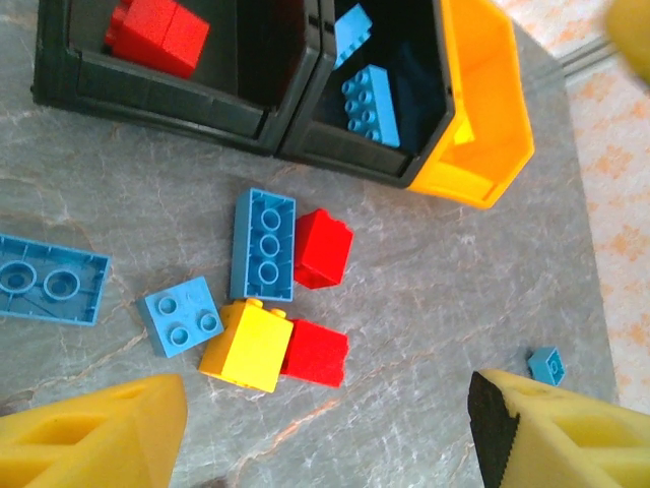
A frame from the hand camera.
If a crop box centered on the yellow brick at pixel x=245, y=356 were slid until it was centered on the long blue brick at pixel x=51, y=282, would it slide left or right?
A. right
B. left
B
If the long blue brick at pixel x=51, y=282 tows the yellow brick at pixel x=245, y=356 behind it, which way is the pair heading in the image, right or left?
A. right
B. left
B
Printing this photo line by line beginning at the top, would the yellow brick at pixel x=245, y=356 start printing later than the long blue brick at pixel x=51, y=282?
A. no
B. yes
B
